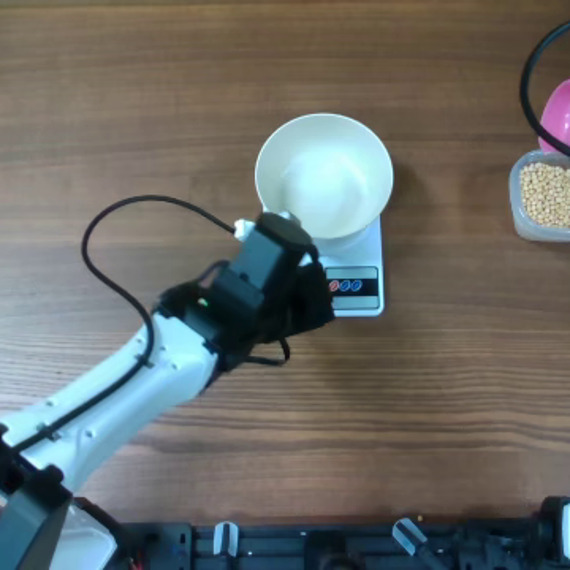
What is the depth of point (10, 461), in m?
0.441
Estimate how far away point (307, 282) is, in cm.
74.1
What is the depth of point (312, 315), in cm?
74.1
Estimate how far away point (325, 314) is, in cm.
73.4
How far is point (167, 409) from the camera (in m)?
0.555
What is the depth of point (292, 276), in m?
0.657
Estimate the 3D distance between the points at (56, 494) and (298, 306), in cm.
35.5
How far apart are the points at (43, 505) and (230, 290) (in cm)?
27.2
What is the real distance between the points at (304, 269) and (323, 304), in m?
0.041
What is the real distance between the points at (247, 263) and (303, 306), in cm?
12.6
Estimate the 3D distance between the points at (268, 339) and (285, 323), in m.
0.063
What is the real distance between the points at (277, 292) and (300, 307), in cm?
7.9
